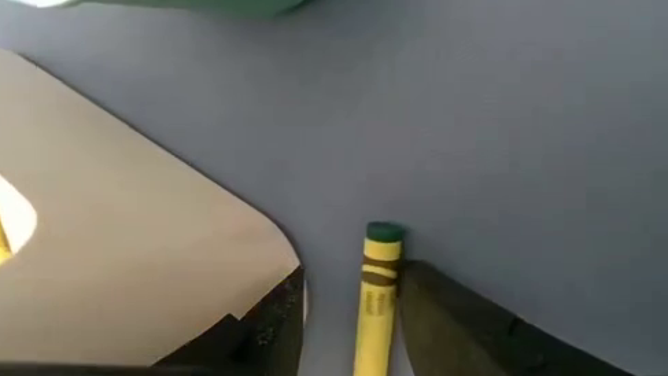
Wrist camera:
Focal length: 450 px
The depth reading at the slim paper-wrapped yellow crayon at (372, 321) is 11 centimetres.
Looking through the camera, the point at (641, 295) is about 9 centimetres away.
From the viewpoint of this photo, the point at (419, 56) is 10 centimetres away.
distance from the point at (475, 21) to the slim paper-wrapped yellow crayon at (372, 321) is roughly 7 centimetres
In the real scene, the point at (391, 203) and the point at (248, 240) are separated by 4 centimetres, point to point.
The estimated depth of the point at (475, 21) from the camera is 9 centimetres.
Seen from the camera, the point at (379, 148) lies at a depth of 11 centimetres.
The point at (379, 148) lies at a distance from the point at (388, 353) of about 5 centimetres.
